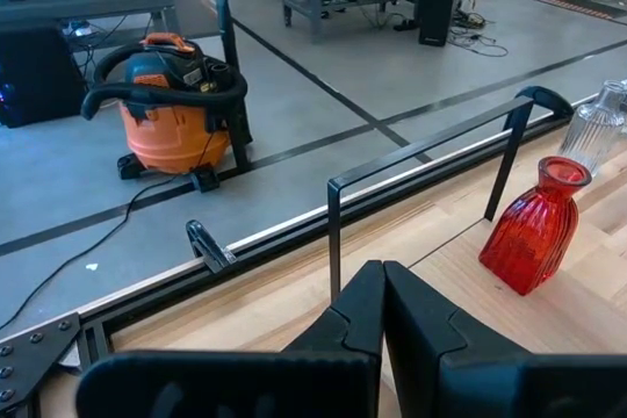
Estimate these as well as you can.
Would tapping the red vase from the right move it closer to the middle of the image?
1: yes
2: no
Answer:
1: yes
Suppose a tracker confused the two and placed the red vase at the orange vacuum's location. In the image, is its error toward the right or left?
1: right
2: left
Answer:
2: left
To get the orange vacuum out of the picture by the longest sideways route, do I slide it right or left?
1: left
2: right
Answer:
2: right
